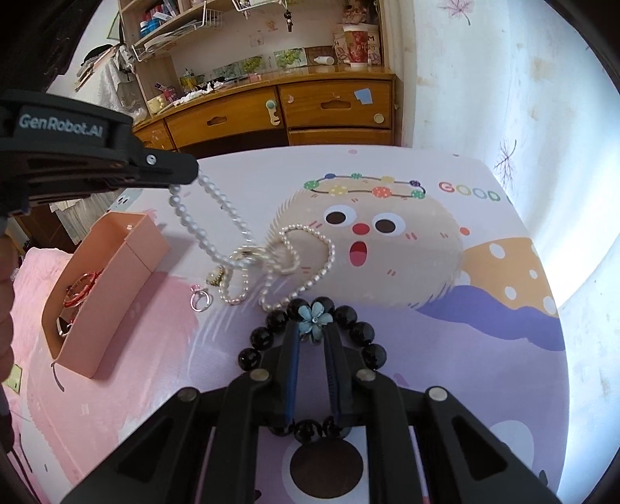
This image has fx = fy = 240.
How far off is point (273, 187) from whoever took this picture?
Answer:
259 millimetres
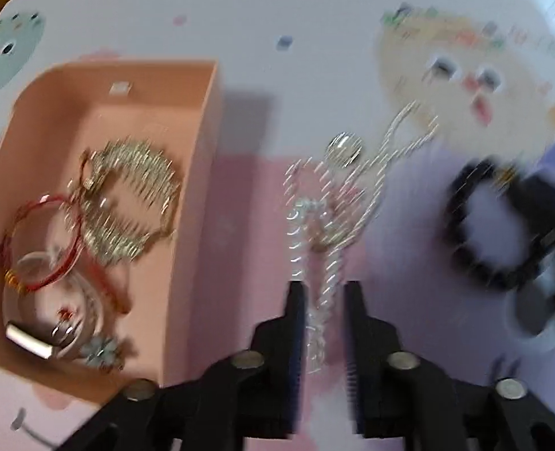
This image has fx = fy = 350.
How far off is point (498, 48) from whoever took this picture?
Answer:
253 millimetres
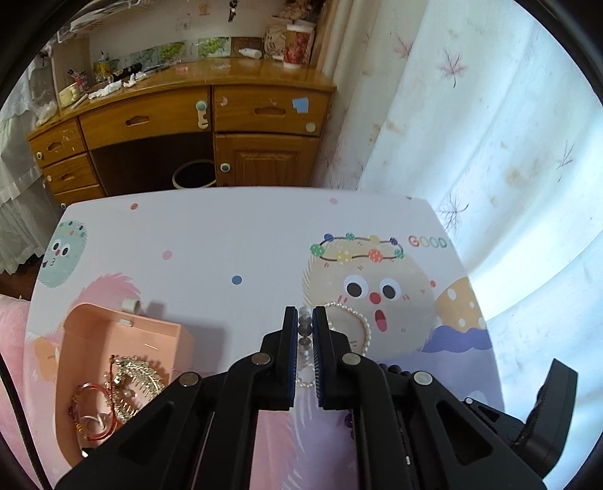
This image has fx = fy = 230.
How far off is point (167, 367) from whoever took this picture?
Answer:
170 millimetres
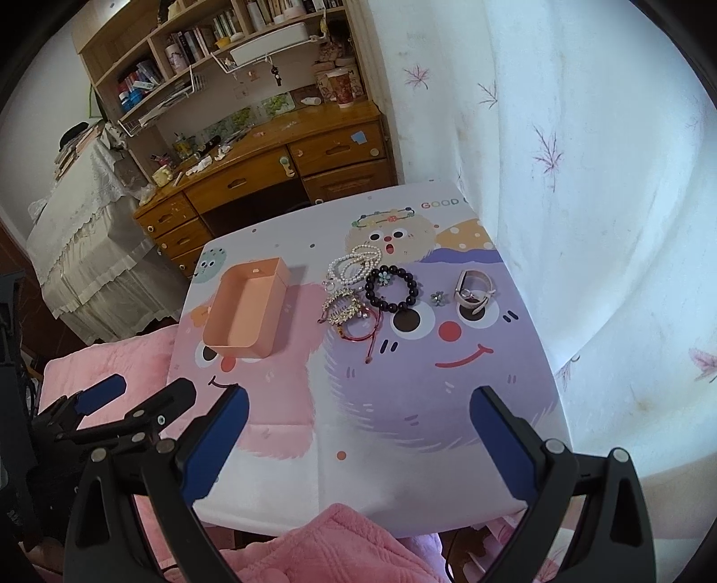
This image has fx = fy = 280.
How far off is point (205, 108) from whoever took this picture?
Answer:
994 millimetres
